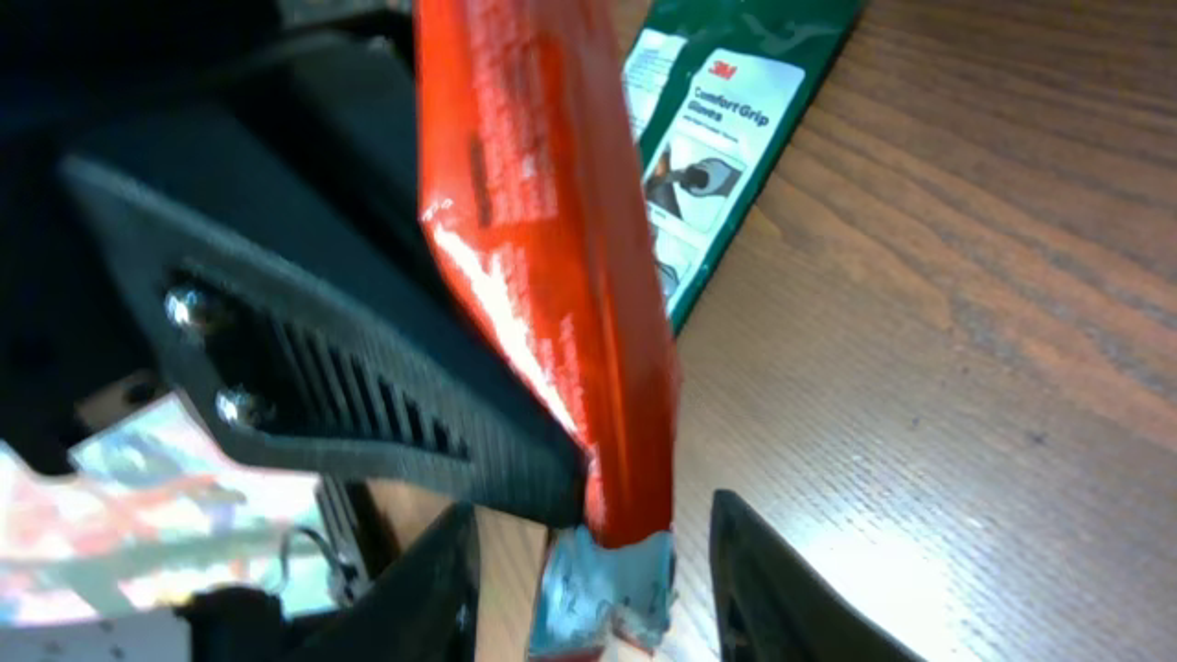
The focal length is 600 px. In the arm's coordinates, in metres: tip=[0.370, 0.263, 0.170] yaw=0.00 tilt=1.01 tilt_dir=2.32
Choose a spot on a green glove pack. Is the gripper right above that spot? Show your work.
Green glove pack: at (729, 61)
Going straight down, the gripper lands at: (952, 510)
Offset right in the image ≈ -0.071 m
Offset up in the image ≈ 0.217 m
Image right, in the arm's axes = (cos(yaw), sin(yaw)) = (cos(0.00), sin(0.00)) = (1.000, 0.000)
Image up, in the arm's axes = (-sin(yaw), cos(yaw)) = (0.000, 1.000)
Move = offset right × image right + offset up × image up = -0.071 × (1.000, 0.000) + 0.217 × (0.000, 1.000) = (-0.071, 0.217) m
New position = tip + move = (0.370, 0.263) + (-0.071, 0.217) = (0.299, 0.480) m
Distance to move = √((-0.071)² + 0.217²) = 0.228 m
Lined up (within 0.02 m)? 0.228 ≥ 0.02, so no
